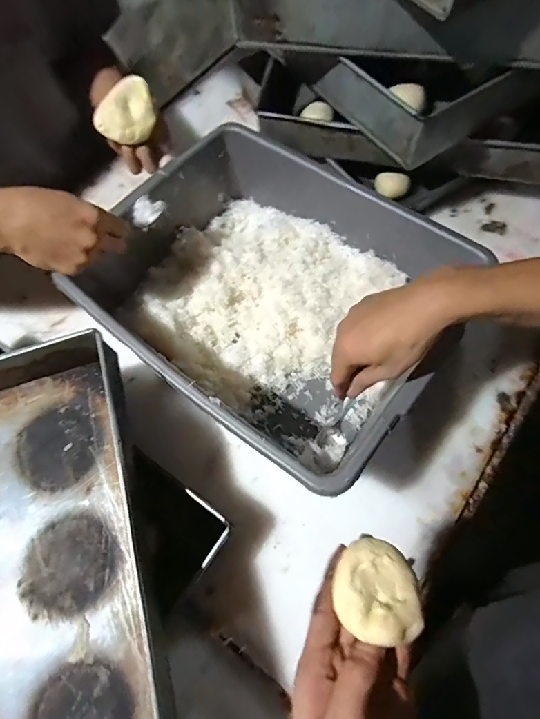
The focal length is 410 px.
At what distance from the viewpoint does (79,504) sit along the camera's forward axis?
40.3 cm

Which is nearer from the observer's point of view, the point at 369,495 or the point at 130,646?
the point at 130,646

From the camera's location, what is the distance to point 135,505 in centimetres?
42.1

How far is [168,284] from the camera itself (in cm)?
53.4

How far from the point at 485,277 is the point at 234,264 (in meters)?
0.309

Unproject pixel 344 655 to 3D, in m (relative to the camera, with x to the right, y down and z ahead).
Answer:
(0.047, 0.187, 0.257)

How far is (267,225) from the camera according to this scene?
1.792 ft

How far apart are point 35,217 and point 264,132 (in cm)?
35.0

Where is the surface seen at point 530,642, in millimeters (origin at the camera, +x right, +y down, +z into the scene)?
(188, 204, 294)

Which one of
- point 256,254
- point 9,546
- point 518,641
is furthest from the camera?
point 256,254

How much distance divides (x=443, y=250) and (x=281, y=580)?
39.1 cm

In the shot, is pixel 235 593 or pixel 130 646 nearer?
pixel 130 646

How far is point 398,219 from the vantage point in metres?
0.458

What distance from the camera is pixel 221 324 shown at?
518 millimetres

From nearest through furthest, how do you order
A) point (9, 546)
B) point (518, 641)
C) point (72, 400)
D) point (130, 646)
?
point (518, 641)
point (130, 646)
point (9, 546)
point (72, 400)

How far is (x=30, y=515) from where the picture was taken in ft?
1.309

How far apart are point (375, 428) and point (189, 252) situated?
341 millimetres

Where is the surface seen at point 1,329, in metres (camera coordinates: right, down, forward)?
(-0.370, -0.041, 0.561)

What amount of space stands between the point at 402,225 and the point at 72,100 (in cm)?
51.1

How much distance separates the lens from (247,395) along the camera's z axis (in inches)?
19.10

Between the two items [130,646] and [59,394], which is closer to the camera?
[130,646]

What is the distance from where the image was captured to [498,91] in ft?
1.665

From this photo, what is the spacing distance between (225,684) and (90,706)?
12.1 cm
